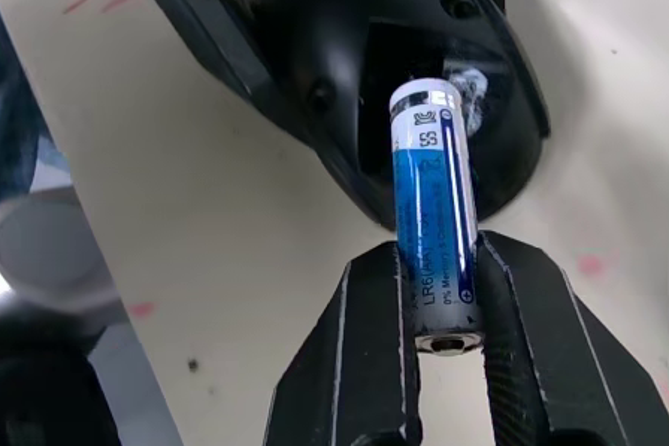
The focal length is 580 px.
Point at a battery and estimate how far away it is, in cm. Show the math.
Location: (435, 209)
Endpoints: (395, 220), (476, 213)
Span in the image = sqrt((476 - 395)**2 + (220 - 213)**2) = 81 px
Actual span ~ 1.4 cm
Distance = focal length * actual span / span in the image = 580 * 1.4 / 81 = 10.0 cm
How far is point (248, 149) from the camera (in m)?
0.186
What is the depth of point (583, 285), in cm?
15.3
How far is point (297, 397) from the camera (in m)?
0.065
